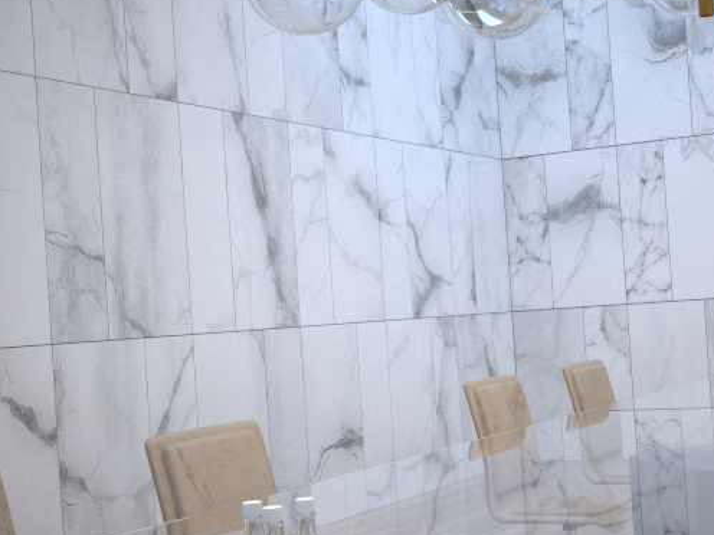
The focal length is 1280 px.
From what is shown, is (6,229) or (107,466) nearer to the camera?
(6,229)

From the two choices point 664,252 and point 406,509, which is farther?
point 664,252

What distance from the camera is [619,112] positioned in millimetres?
9857

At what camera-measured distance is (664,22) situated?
9.66 metres

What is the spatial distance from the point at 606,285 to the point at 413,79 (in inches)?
88.7

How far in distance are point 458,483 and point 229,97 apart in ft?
14.9

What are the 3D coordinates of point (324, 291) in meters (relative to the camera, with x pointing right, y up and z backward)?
(-0.20, -0.15, -8.07)

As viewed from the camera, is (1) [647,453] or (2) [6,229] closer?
(1) [647,453]

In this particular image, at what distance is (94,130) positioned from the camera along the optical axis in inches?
255

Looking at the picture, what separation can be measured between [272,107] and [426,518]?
527 centimetres

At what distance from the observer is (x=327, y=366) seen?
8.03 metres

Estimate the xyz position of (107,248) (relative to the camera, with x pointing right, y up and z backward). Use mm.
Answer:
(-1220, 94, -6484)

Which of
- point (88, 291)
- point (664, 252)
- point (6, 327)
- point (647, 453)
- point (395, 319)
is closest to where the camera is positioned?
point (647, 453)

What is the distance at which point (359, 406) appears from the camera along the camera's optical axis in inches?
327

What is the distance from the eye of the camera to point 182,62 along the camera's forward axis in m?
7.08

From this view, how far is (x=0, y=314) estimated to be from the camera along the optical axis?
5.89 metres

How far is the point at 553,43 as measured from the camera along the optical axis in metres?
10.2

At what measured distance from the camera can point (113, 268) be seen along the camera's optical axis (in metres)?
6.50

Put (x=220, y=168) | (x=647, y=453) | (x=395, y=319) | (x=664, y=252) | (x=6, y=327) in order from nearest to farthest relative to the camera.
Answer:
1. (x=647, y=453)
2. (x=6, y=327)
3. (x=220, y=168)
4. (x=395, y=319)
5. (x=664, y=252)

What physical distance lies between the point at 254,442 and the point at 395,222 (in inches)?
203

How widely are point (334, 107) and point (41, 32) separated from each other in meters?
2.49

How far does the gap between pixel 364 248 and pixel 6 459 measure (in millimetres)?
3258

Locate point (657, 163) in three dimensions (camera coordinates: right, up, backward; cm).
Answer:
(231, 81, -969)
